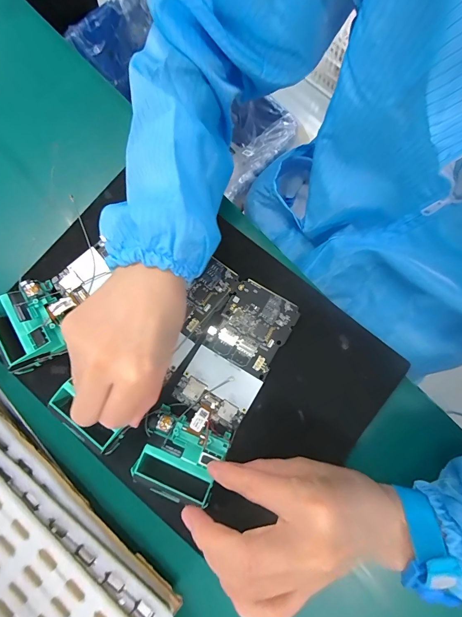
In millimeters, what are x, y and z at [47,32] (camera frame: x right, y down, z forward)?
(-233, -350, 401)

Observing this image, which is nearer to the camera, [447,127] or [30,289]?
[447,127]

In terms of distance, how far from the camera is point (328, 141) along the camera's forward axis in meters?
0.277

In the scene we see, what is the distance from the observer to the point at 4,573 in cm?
24.8

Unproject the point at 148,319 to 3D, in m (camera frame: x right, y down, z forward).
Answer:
(-0.055, 0.007, 0.213)

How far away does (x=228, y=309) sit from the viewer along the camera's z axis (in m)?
0.310

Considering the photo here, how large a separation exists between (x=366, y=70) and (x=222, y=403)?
0.279 meters

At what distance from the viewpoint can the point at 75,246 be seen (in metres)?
0.327

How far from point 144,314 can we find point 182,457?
0.125 meters

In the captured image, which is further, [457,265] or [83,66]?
[83,66]

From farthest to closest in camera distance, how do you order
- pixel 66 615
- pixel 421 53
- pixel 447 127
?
pixel 66 615
pixel 421 53
pixel 447 127

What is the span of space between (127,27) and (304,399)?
71.6 centimetres

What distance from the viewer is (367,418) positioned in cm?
29.3

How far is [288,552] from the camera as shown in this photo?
0.188 meters

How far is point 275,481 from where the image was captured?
0.700ft

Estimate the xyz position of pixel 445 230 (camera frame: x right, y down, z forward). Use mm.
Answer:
(181, -66, 266)

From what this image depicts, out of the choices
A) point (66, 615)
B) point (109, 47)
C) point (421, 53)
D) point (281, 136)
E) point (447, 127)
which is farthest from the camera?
point (109, 47)

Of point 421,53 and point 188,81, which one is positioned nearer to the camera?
point 421,53

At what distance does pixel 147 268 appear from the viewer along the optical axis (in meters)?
0.228

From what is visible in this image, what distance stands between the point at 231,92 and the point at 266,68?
0.115 ft

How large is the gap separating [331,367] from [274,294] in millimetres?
87

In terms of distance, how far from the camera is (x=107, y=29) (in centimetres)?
57.1

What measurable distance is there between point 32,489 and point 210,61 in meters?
0.378
